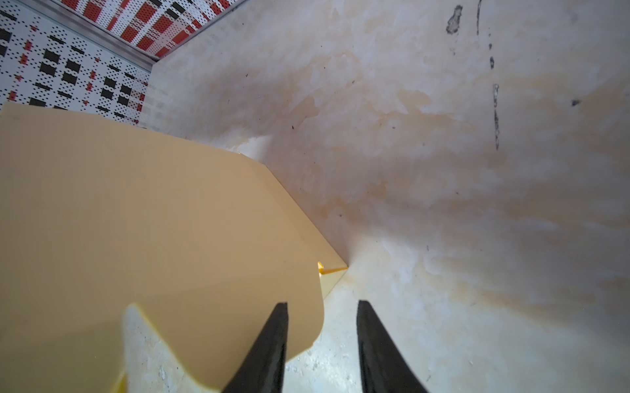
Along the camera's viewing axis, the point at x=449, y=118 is one hundred fifty-eight millimetres out.
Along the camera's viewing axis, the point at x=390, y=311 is one hundred sixty millimetres out.
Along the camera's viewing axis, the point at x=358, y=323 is ninety-seven millimetres out.
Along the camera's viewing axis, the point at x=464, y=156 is one hundred forty-nine millimetres out.
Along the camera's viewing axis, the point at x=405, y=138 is one hundred seventy-four millimetres out.
